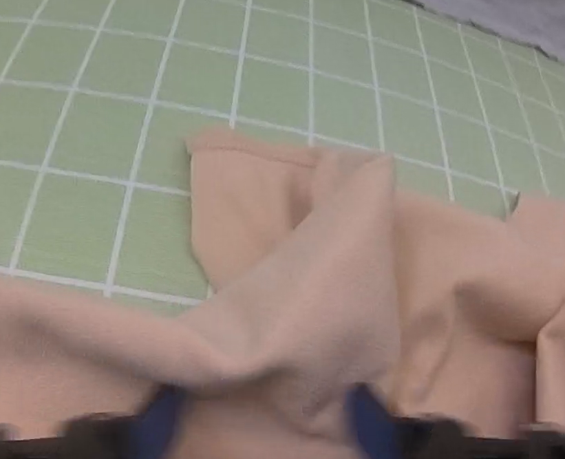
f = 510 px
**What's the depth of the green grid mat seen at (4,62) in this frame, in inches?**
8.6 inches or so.

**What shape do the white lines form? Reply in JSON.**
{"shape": "grid"}

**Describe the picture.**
A crumpled peach-coloured cloth lies on a green surface with white grid lines, with blurry dark gripper tips at the bottom edge.

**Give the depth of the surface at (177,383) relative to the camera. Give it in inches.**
The surface at (177,383) sits about 5.8 inches away.

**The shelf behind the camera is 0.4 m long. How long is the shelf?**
The shelf is 0.4 m long.

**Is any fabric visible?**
Yes, there is fabric.

